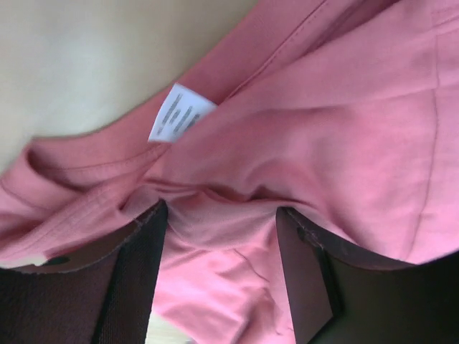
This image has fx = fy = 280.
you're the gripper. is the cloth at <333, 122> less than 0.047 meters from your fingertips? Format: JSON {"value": false}
